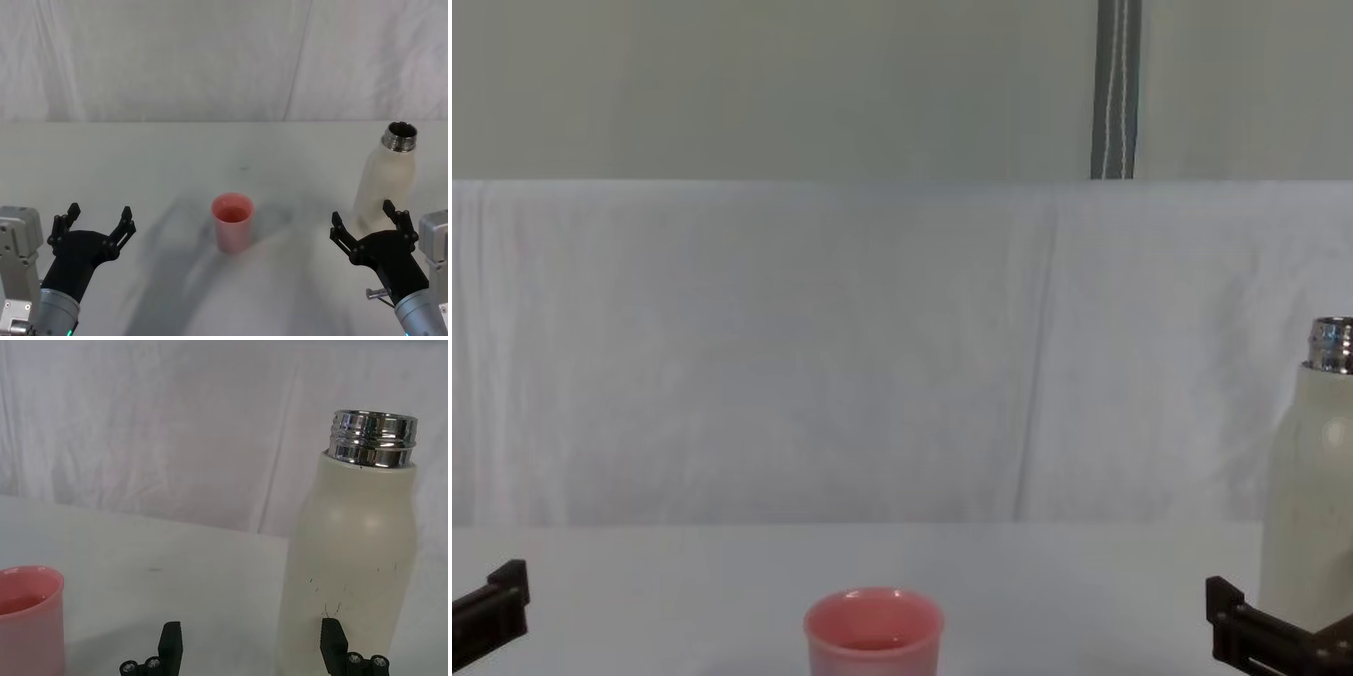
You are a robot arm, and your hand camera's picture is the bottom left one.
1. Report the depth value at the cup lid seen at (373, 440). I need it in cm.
Estimated at 15.1 centimeters.
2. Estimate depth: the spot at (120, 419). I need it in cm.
Close to 64.3 centimeters.
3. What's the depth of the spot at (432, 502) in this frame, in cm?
It's about 55.1 centimeters away.
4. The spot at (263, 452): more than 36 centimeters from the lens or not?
Yep
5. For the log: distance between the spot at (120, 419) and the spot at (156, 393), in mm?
Close to 86 millimeters.
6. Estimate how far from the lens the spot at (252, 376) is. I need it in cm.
I'd say 56.3 centimeters.
